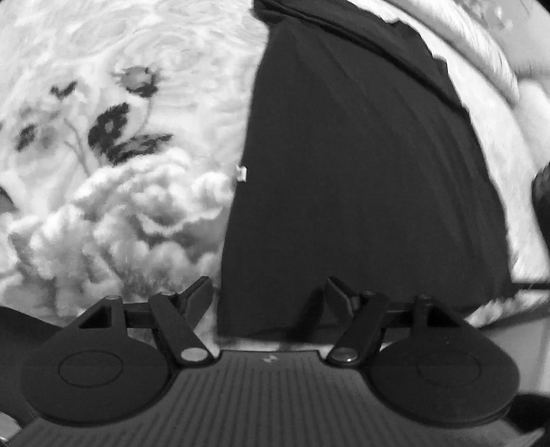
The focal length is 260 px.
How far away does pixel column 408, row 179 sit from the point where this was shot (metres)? 0.254 meters
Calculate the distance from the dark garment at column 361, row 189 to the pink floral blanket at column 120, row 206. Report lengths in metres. 0.197 meters
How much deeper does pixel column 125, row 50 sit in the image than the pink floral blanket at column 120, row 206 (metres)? 0.036 meters
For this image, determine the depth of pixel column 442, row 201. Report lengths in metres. 0.269 meters
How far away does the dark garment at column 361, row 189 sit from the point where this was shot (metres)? 0.225 meters
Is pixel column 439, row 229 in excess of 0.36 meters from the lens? no
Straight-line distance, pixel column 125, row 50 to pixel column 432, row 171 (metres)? 0.378 meters
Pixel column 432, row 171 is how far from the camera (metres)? 0.277 meters
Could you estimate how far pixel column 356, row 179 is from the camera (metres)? 0.226 meters
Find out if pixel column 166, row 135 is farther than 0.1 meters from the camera yes
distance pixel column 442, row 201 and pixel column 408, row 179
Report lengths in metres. 0.065 meters
